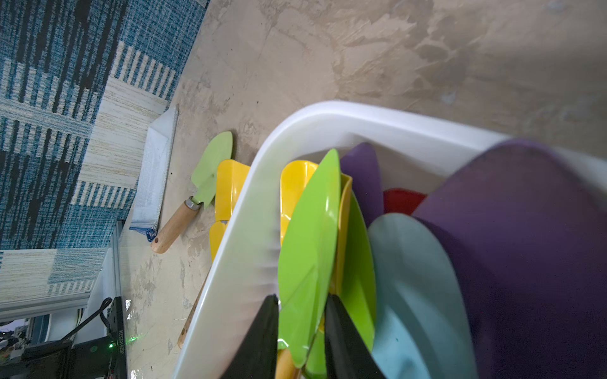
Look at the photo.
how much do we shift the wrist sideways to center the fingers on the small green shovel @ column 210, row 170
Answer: left 12.6 cm
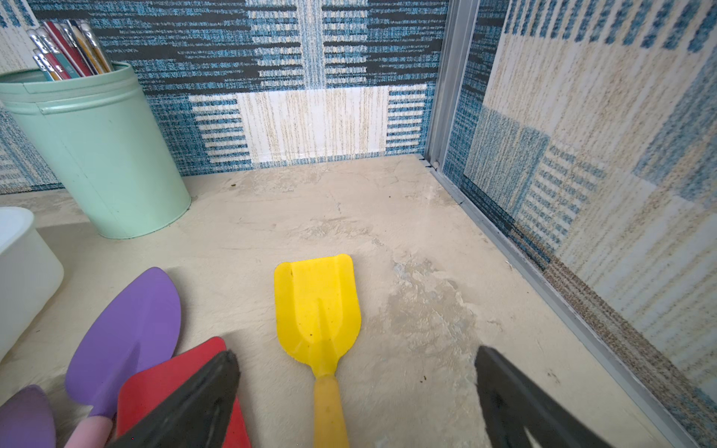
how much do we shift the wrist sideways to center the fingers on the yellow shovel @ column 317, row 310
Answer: left 3.4 cm
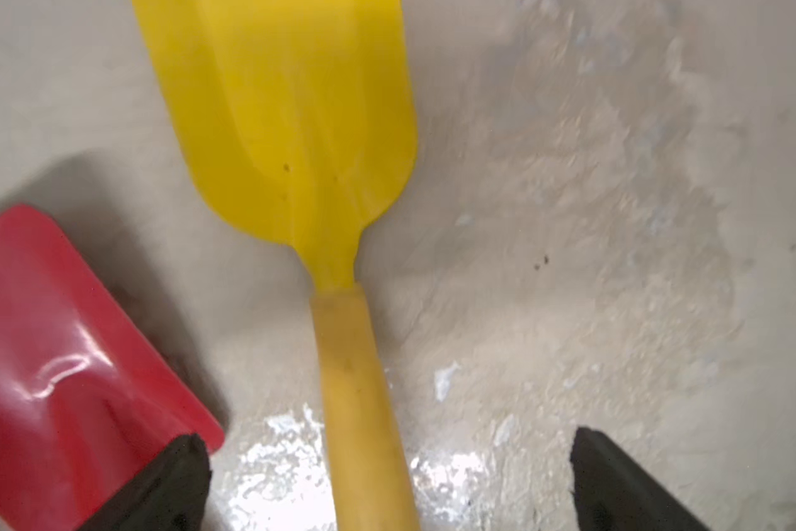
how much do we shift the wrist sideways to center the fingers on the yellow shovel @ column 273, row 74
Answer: left 3.8 cm
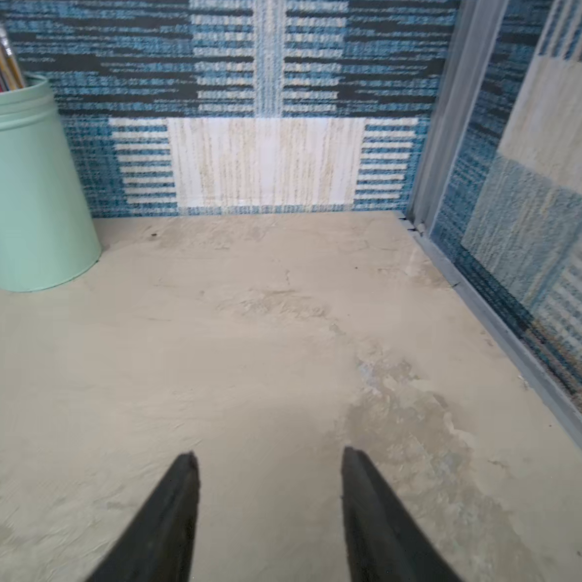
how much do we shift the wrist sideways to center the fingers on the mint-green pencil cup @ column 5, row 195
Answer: left 22.6 cm
